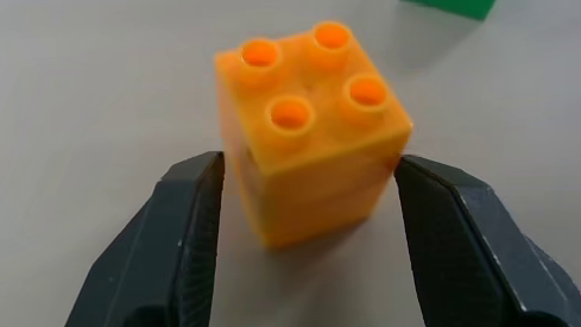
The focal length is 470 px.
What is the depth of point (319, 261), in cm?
10.1
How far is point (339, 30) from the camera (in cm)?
9.7
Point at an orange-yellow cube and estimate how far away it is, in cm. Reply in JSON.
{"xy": [311, 127], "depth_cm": 8.3}
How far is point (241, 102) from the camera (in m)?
0.090
